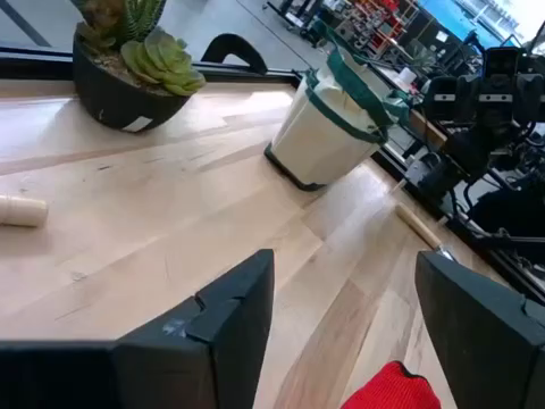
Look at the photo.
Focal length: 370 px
[request] Give the straight-line distance between the green webbing strap at x=372, y=138 and the tool tip.
[reply] 13.6 in.
